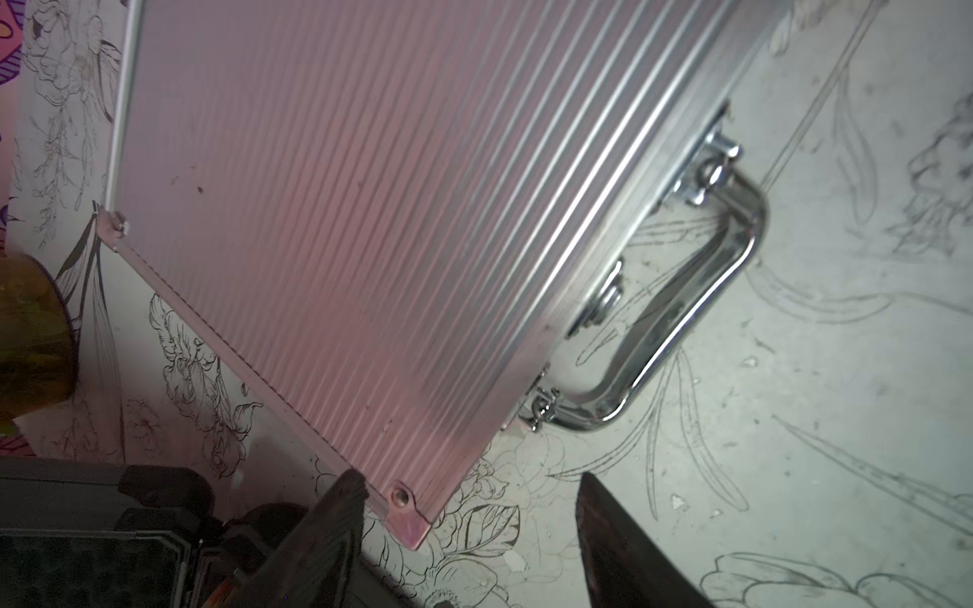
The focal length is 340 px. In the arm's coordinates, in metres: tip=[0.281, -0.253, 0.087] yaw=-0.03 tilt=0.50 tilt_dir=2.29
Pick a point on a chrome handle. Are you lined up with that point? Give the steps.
Chrome handle: at (579, 412)
Going straight down, the gripper lands at: (489, 456)
Offset right in the picture ≈ 0.025 m
Offset up in the picture ≈ -0.006 m, after correcting for the viewing angle (in raw pixels, the point is above the landing spot)
Picture right, in the arm's axes = (cos(yaw), sin(yaw)) = (cos(-0.03), sin(-0.03)) = (1.000, -0.030)
Picture up, in the arm's axes = (-sin(yaw), cos(yaw)) = (0.030, 1.000)
Move = offset right · picture right + offset up · picture up = 0.025 · (1.000, -0.030) + (-0.006) · (0.030, 1.000) = (0.025, -0.007) m
New position = tip + move = (0.281, -0.253) + (0.025, -0.007) = (0.306, -0.260) m
Length of the move = √(0.025² + (-0.007)²) = 0.026 m
Lined up (within 0.02 m)? 0.026 ≥ 0.02, so no
